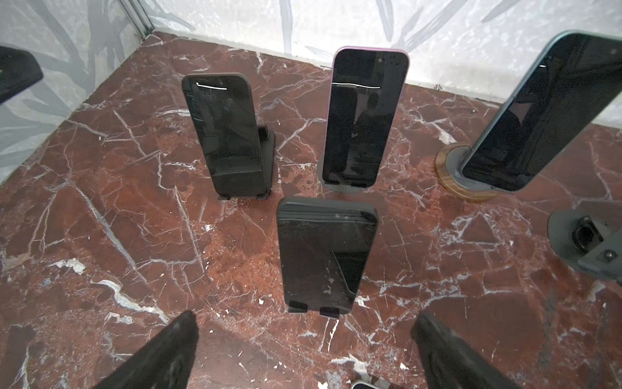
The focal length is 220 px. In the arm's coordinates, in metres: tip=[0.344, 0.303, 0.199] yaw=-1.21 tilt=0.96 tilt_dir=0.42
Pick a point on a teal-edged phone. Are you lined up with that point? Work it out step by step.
Teal-edged phone: at (538, 111)
Going straight down, the gripper lands at: (314, 320)
Error right in the picture ~ 0.230 m
Error up in the picture ~ 0.169 m
Picture right, in the arm's axes = (cos(yaw), sin(yaw)) = (cos(-1.21), sin(-1.21)) = (0.353, -0.936)
Picture up, in the arm's axes = (-sin(yaw), cos(yaw)) = (0.936, 0.353)
Move = error right * picture right + error up * picture up = 0.230 * (0.353, -0.936) + 0.169 * (0.936, 0.353) = (0.239, -0.156) m
Goal = tip + move = (0.344, 0.303) + (0.239, -0.156) = (0.583, 0.147) m
Length of the move = sqrt(0.239**2 + (-0.156)**2) = 0.285 m
Lined up (within 0.02 m)? 0.285 >= 0.02, so no
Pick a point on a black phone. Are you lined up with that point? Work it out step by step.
Black phone: at (325, 256)
Going straight down, the gripper lands at: (314, 320)
Error right in the picture ~ 0.014 m
Error up in the picture ~ 0.043 m
Picture right, in the arm's axes = (cos(yaw), sin(yaw)) = (cos(-1.21), sin(-1.21)) = (0.353, -0.936)
Picture up, in the arm's axes = (-sin(yaw), cos(yaw)) = (0.936, 0.353)
Move = error right * picture right + error up * picture up = 0.014 * (0.353, -0.936) + 0.043 * (0.936, 0.353) = (0.045, 0.002) m
Goal = tip + move = (0.344, 0.303) + (0.045, 0.002) = (0.389, 0.305) m
Length of the move = sqrt(0.045**2 + 0.002**2) = 0.045 m
Lined up (within 0.02 m)? 0.045 >= 0.02, so no
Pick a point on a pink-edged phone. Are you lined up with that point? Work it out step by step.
Pink-edged phone: at (363, 117)
Going straight down, the gripper lands at: (314, 320)
Error right in the picture ~ 0.063 m
Error up in the picture ~ 0.180 m
Picture right, in the arm's axes = (cos(yaw), sin(yaw)) = (cos(-1.21), sin(-1.21)) = (0.353, -0.936)
Picture up, in the arm's axes = (-sin(yaw), cos(yaw)) = (0.936, 0.353)
Move = error right * picture right + error up * picture up = 0.063 * (0.353, -0.936) + 0.180 * (0.936, 0.353) = (0.191, 0.005) m
Goal = tip + move = (0.344, 0.303) + (0.191, 0.005) = (0.535, 0.308) m
Length of the move = sqrt(0.191**2 + 0.005**2) = 0.191 m
Lined up (within 0.02 m)? 0.191 >= 0.02, so no
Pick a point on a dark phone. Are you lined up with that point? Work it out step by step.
Dark phone: at (224, 135)
Going straight down, the gripper lands at: (314, 320)
Error right in the picture ~ -0.097 m
Error up in the picture ~ 0.180 m
Picture right, in the arm's axes = (cos(yaw), sin(yaw)) = (cos(-1.21), sin(-1.21)) = (0.353, -0.936)
Picture up, in the arm's axes = (-sin(yaw), cos(yaw)) = (0.936, 0.353)
Move = error right * picture right + error up * picture up = -0.097 * (0.353, -0.936) + 0.180 * (0.936, 0.353) = (0.134, 0.154) m
Goal = tip + move = (0.344, 0.303) + (0.134, 0.154) = (0.478, 0.457) m
Length of the move = sqrt(0.134**2 + 0.154**2) = 0.204 m
Lined up (within 0.02 m)? 0.204 >= 0.02, so no
